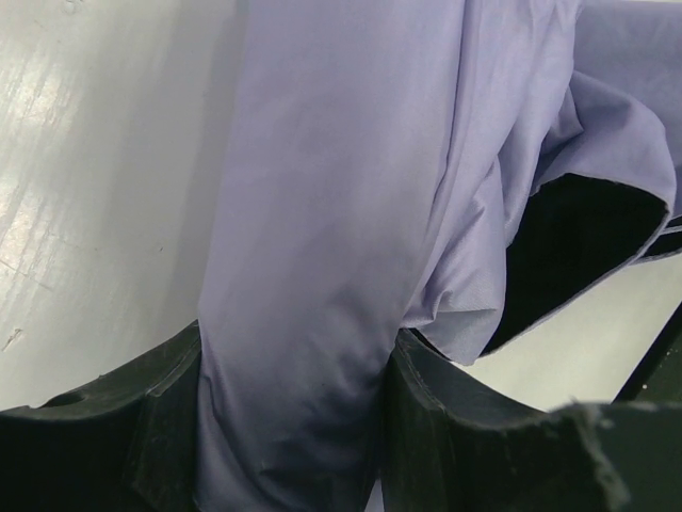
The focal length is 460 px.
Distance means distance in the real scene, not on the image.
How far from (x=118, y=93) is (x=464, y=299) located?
0.11 meters

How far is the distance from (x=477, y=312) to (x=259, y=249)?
7.9 centimetres

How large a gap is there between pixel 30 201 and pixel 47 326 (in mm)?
39

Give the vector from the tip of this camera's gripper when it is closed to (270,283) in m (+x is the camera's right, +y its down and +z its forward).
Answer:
(-0.003, -0.013, -0.053)

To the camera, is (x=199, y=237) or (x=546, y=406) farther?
(x=546, y=406)

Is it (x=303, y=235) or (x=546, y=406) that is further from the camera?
(x=546, y=406)

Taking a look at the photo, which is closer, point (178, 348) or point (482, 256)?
point (178, 348)

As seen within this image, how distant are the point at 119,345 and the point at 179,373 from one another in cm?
7.2

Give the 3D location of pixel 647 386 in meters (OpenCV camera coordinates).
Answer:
(0.190, 0.081, 0.292)

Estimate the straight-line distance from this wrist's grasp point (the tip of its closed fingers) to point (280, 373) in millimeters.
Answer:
52

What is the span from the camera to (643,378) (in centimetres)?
28.8

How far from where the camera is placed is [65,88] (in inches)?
4.62

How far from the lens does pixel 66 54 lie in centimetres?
11.5

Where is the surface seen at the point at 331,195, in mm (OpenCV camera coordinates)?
(-2, -12, 95)

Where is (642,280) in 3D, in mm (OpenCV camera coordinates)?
(159, 13, 251)

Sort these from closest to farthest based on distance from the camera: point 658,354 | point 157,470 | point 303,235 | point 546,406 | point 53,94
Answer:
point 157,470 < point 303,235 < point 53,94 < point 546,406 < point 658,354

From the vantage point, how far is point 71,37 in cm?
11.5

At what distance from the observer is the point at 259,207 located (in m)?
0.10

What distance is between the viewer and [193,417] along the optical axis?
0.316 feet

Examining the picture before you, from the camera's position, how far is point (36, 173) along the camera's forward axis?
12.1 centimetres

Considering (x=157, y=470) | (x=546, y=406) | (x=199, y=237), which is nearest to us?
(x=157, y=470)

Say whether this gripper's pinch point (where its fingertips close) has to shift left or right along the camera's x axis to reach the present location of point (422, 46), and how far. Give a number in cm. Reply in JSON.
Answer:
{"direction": "right", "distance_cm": 2.9}

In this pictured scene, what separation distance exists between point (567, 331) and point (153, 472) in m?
0.22

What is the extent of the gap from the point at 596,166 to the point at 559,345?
105 mm

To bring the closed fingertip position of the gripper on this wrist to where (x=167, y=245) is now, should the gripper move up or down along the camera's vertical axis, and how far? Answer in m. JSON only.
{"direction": "up", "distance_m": 0.021}

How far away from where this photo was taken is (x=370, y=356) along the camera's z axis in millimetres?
103

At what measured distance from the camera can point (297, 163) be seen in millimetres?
94
